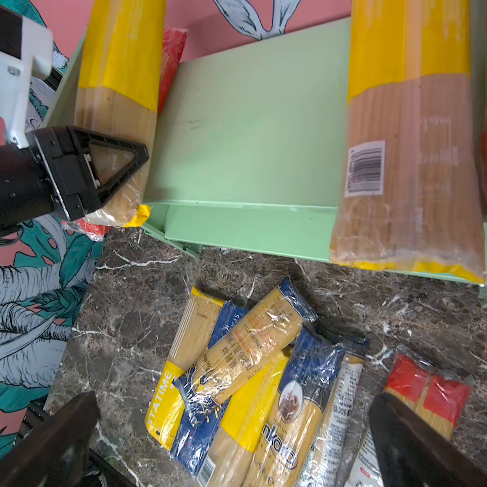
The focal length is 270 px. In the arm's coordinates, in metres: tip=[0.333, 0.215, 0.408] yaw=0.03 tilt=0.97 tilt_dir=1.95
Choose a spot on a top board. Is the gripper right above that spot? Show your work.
Top board: at (246, 126)
Spot straight below the gripper: (343, 386)
Error right in the image ≈ -0.032 m
Error up in the image ≈ 0.239 m
Image right, in the arm's axes = (cos(yaw), sin(yaw)) = (cos(0.03), sin(0.03)) = (1.000, 0.030)
Image up, in the arm's axes = (-sin(yaw), cos(yaw)) = (-0.030, 1.000)
Move = error right * image right + error up * image up = -0.032 * (1.000, 0.030) + 0.239 * (-0.030, 1.000) = (-0.039, 0.238) m
Goal = tip + move = (0.333, 0.215) + (-0.039, 0.238) = (0.294, 0.453) m
Length of the move = sqrt((-0.039)^2 + 0.238^2) = 0.241 m
Lined up (within 0.02 m)? 0.241 >= 0.02, so no
